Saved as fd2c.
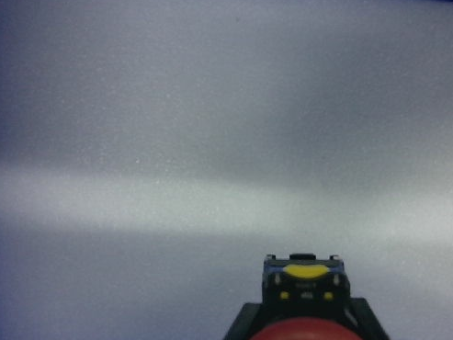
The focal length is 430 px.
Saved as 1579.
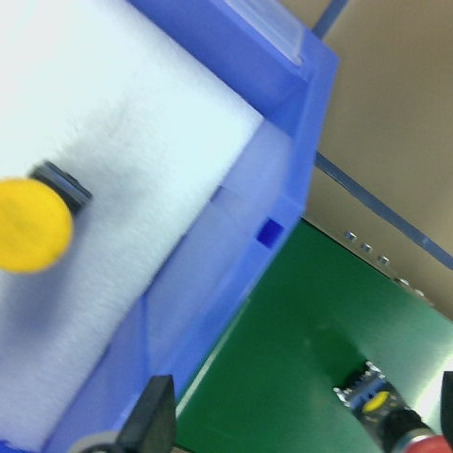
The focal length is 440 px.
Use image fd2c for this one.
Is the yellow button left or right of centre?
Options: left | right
right
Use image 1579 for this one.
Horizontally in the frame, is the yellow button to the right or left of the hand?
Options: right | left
left
